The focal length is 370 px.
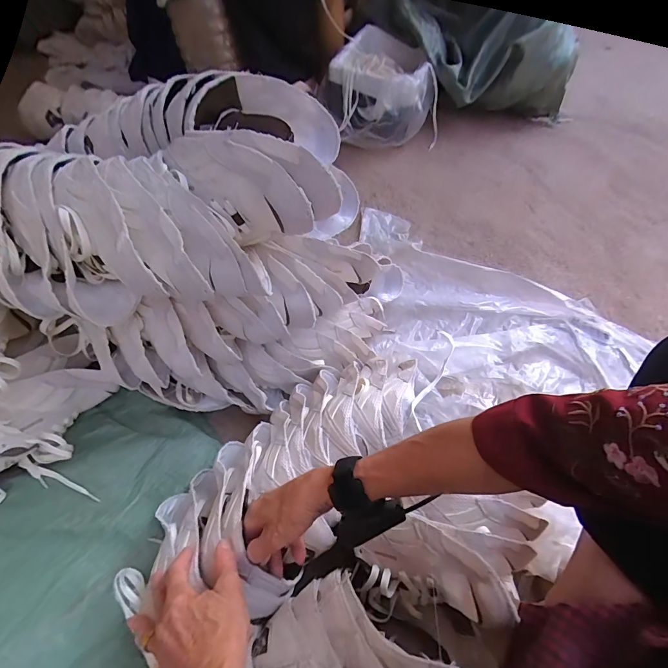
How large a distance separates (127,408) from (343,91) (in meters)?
0.939

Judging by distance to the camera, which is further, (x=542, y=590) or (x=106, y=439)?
(x=106, y=439)

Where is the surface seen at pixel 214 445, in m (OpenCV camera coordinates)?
(-0.184, 0.171, 0.575)

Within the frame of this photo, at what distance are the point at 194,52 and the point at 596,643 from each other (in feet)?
4.378

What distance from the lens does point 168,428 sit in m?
0.578

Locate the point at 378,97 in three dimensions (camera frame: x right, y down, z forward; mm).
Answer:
(114, -604, 955)

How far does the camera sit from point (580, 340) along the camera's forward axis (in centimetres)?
73.0

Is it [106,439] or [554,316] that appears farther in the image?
[554,316]

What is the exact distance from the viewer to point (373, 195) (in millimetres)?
975

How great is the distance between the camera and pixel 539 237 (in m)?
0.921

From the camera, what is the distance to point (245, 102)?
52.2cm

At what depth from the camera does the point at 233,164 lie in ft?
1.242

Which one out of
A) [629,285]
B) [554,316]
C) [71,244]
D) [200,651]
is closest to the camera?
[200,651]

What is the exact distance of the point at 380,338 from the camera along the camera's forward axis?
0.724 metres

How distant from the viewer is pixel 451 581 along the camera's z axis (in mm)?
413

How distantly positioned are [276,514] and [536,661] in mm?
265

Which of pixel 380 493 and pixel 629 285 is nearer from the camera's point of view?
pixel 380 493

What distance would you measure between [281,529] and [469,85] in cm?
115.4

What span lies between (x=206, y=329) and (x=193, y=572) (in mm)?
278

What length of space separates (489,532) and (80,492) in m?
0.542

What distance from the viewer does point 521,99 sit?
1.216 metres

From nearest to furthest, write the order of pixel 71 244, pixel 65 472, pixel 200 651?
pixel 200 651, pixel 71 244, pixel 65 472

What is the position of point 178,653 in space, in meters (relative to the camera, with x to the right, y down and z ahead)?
(-0.135, 0.278, 0.325)
